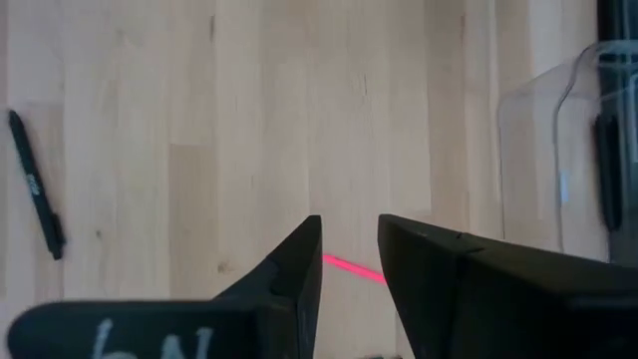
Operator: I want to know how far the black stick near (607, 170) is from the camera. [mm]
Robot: 406
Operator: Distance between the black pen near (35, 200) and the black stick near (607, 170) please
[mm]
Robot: 641
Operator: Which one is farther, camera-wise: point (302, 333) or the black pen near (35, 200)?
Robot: black pen near (35, 200)
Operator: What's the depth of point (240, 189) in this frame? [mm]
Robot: 337
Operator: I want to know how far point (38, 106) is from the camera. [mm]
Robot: 307
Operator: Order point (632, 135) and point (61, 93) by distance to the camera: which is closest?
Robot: point (61, 93)
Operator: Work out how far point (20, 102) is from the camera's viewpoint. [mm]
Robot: 305
